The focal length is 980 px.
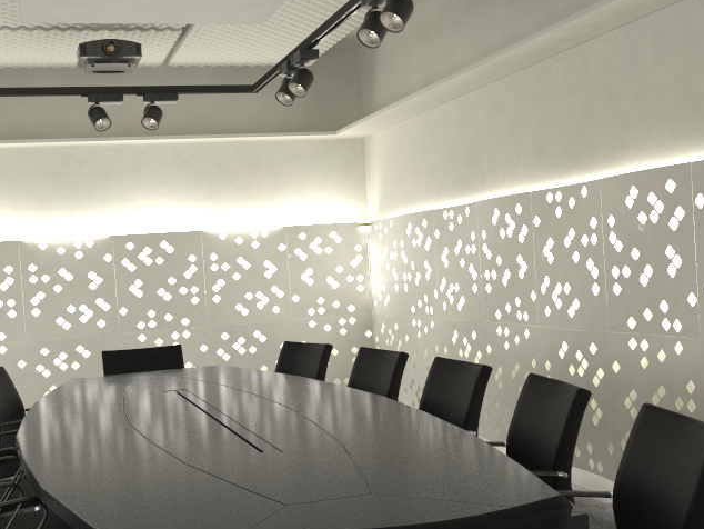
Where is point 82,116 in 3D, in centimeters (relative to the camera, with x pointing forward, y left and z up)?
(658, 180, 99)

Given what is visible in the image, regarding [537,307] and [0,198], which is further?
[0,198]

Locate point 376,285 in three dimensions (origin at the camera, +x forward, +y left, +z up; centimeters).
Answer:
(690, -17, -14)

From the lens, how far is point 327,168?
7112 mm

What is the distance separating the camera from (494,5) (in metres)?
5.18

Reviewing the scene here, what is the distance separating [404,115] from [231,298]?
1721 mm

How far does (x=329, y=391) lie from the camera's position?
3606 millimetres

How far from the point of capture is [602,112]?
170 inches

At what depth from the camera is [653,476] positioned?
2.14m

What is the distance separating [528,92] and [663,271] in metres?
1.40

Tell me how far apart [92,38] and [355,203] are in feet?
7.70

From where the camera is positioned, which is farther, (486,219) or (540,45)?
(486,219)

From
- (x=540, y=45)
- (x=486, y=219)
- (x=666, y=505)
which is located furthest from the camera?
(x=486, y=219)

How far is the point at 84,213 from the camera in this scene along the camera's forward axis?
21.5 feet

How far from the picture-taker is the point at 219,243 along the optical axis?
22.0 ft

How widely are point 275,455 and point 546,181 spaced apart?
274cm

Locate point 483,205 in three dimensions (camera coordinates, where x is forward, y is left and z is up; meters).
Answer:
(5.25, -0.70, 0.31)

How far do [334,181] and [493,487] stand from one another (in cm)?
528

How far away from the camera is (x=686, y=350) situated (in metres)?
3.76

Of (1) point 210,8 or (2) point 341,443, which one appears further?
(1) point 210,8

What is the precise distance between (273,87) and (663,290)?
12.6 feet

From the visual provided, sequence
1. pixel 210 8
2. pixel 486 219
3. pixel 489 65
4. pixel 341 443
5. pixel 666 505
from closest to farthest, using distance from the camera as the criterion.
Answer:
pixel 666 505 < pixel 341 443 < pixel 210 8 < pixel 489 65 < pixel 486 219

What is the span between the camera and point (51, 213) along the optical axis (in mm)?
6497
